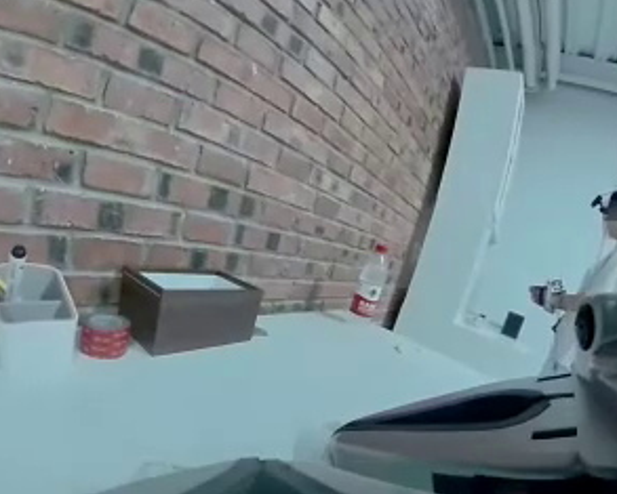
closer to viewer the point at (76,85) vs the point at (495,341) ... the point at (76,85)
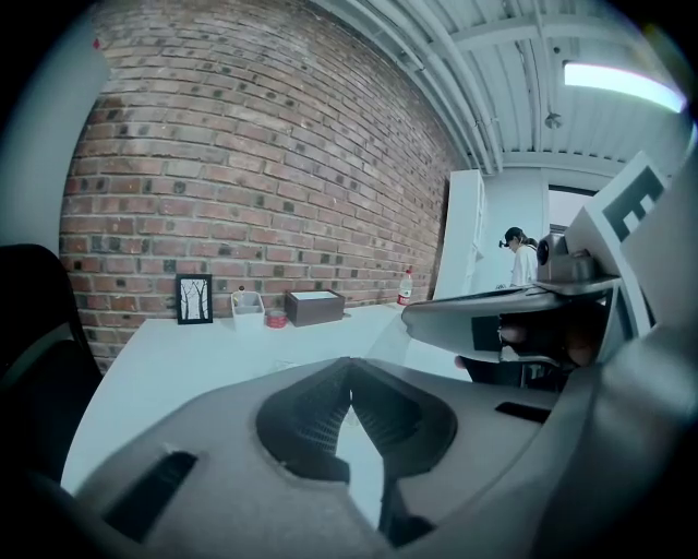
closer to viewer the point at (354,278) vs the point at (205,287) ... the point at (205,287)
